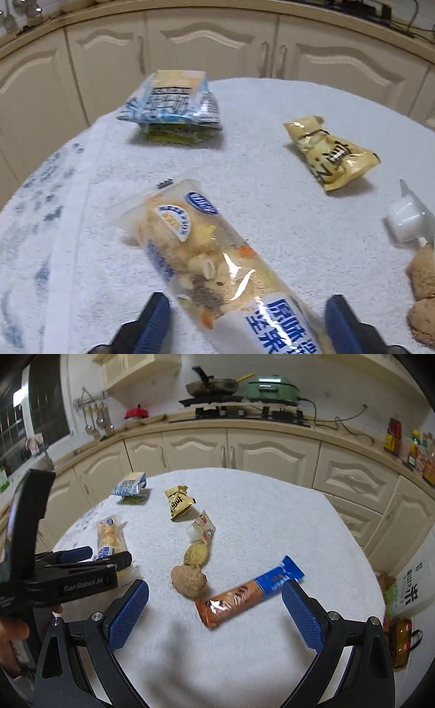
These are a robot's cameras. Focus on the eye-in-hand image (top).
* **line length the yellow packet at (330, 157) to the point at (252, 316):** 5.6 inches.
* **the point at (178, 336) → the point at (104, 349) length:** 2.3 inches.
* **the point at (390, 37) camera distance:** 20.4 inches.
* **measured distance the point at (300, 333) to the point at (123, 309):** 3.8 inches.
* **the point at (390, 37) → the point at (308, 256) length:** 25.9 inches.
* **camera-to-point at (252, 316) distance:** 4.2 inches.
